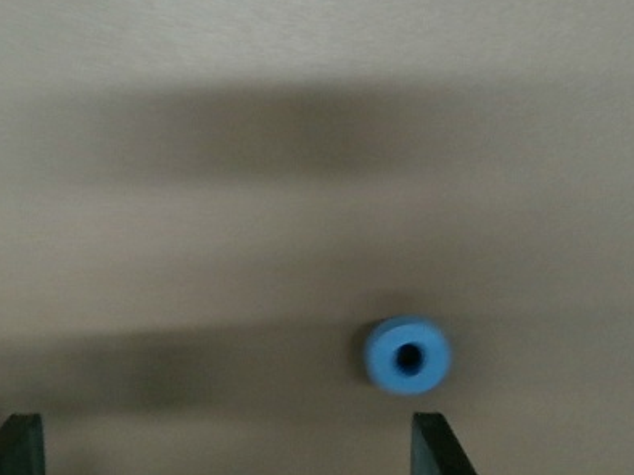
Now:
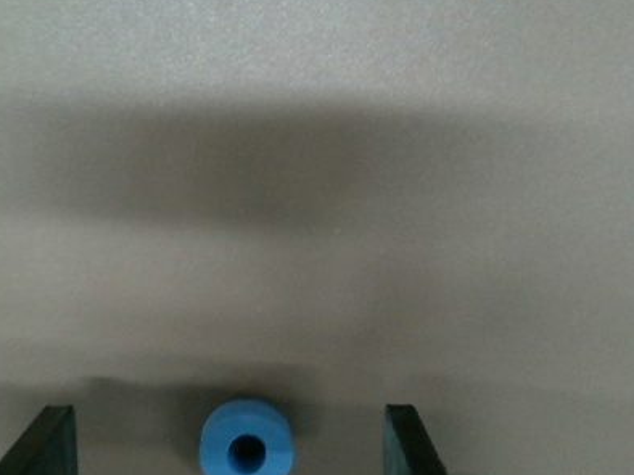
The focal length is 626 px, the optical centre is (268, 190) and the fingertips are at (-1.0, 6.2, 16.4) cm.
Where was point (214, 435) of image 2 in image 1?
[379, 347]
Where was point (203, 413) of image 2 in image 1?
[355, 331]
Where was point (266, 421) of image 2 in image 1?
[422, 330]
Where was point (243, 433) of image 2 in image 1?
[404, 343]
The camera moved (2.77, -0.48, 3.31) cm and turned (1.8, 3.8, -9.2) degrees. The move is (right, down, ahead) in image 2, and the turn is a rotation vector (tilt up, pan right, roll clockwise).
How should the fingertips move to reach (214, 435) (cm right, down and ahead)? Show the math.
Match in image 1: (379, 347)
Lens distortion: small
With the camera's turn undone = (379, 347) rotated by (-1.8, -3.8, 9.2) degrees = (310, 379)
Shift in x = 310 - 214 = 96 px
Pixels from centre = 310 - 268 = 42 px
Depth = (focal length × move right - pixels from centre × move ahead) / shift = (626 × 2.77 - 42 × 3.31) / 96 = (1734.02 - 139.02) / 96 = 1595 / 96 = 16.6 cm
Right of the camera = (x - centre x) × depth / focal length = (214 - 268) × 16.6 / 626 = -1.4 cm
Down from the camera = (y - centre y) × depth / focal length = (435 - 190) × 16.6 / 626 = 6.5 cm
From the fingertips = (right, down, depth) - fingertips = (-1.4, 6.5, 16.6) - (-1.0, 6.2, 16.4) = (-0.4, 0.3, 0.2) cm
Between the fingers? yes
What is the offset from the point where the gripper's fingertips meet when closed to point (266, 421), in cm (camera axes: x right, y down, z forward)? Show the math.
Match in image 1: (422, 330)
Lens distortion: small
With the camera's turn undone = (422, 330) rotated by (-1.8, -3.8, 9.2) degrees = (354, 368)
Shift in x = 354 - 266 = 88 px
Pixels from centre = 354 - 268 = 86 px
Depth = (focal length × move right - pixels from centre × move ahead) / shift = (626 × 2.77 - 86 × 3.31) / 88 = (1734.02 - 284.66) / 88 = 1449.36 / 88 = 16.5 cm
Right of the camera = (x - centre x) × depth / focal length = (266 - 268) × 16.5 / 626 = -0.1 cm
Down from the camera = (y - centre y) × depth / focal length = (421 - 190) × 16.5 / 626 = 6.1 cm
From the fingertips = (right, down, depth) - fingertips = (-0.1, 6.1, 16.5) - (-1.0, 6.2, 16.4) = (0.9, -0.1, 0.1) cm
Between the fingers? yes
